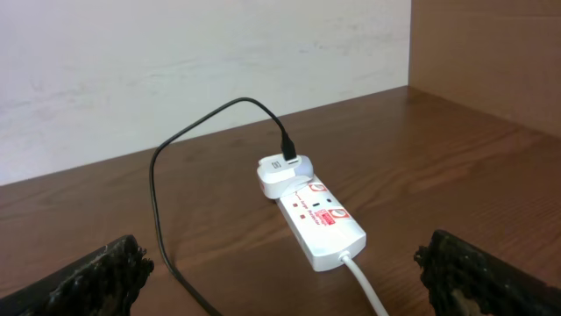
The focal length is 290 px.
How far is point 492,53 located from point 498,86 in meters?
0.059

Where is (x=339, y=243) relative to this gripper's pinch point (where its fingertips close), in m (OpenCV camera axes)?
(0.060, 0.049, 0.181)

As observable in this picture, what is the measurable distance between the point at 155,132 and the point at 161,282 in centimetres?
34.8

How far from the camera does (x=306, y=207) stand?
1.081 feet

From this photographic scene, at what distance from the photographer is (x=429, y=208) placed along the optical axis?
0.335m

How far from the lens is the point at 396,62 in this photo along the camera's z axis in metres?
0.681

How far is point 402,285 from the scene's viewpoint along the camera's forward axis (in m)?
0.255

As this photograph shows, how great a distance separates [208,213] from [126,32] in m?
0.346

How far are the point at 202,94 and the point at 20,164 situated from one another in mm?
353

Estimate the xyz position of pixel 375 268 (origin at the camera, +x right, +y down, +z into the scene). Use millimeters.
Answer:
(95, 108, 275)

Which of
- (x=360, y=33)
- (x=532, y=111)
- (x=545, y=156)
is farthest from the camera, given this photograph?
(x=360, y=33)

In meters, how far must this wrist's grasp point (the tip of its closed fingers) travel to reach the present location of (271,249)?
0.226

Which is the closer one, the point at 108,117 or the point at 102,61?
the point at 102,61

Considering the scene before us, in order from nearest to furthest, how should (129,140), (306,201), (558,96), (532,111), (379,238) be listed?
(379,238) < (306,201) < (558,96) < (532,111) < (129,140)

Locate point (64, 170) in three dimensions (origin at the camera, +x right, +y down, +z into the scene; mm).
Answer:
(-419, 27, 553)

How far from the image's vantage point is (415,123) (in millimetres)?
528

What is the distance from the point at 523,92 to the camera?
18.51 inches

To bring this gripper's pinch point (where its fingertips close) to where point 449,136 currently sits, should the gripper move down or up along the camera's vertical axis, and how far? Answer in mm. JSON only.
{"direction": "up", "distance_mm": 69}

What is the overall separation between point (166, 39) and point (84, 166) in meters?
0.298

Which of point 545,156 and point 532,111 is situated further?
point 532,111

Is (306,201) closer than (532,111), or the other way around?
(306,201)

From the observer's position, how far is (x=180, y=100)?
55.7cm

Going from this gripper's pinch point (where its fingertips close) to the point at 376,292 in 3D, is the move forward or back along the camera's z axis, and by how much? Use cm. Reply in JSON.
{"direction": "forward", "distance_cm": 15.8}

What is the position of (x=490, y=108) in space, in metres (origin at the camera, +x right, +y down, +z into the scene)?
(0.402, -0.091, 0.532)

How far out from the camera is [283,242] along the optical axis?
0.317 m

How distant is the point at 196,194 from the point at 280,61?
326mm

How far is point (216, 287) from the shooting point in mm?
281
